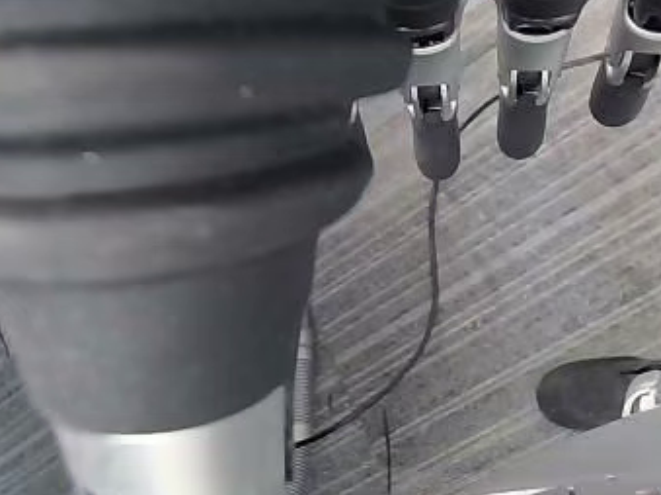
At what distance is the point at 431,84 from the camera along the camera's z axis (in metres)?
0.162

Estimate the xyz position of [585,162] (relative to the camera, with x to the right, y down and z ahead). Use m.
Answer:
(0.285, -0.095, 0.642)

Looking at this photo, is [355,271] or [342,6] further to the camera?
[355,271]

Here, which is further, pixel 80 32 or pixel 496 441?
pixel 496 441

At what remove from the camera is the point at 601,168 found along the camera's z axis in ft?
2.073

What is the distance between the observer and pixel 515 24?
0.144 m

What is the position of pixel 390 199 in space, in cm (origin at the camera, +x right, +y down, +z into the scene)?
(7.9, -6.1, 75.7)

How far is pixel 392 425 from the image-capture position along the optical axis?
2.258 ft

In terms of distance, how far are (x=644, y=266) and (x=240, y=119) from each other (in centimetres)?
63.4

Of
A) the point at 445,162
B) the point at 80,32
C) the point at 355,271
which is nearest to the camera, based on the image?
the point at 80,32

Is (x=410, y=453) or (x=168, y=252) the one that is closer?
(x=168, y=252)

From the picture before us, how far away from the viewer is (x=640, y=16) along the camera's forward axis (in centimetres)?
12.7

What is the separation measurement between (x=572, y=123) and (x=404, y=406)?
379mm

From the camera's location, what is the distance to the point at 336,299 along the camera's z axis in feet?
2.512

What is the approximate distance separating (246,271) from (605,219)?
2.105 ft

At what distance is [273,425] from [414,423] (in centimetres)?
64.6

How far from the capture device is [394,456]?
0.679 metres

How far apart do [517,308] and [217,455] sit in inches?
24.65

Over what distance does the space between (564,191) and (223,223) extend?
0.658 metres

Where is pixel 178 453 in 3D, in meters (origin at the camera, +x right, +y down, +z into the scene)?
(-0.015, 0.020, 0.059)

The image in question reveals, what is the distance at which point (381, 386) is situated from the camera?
706 mm

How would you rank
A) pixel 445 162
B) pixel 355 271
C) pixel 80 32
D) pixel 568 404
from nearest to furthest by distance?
pixel 80 32 < pixel 445 162 < pixel 568 404 < pixel 355 271

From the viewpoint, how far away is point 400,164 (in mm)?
761
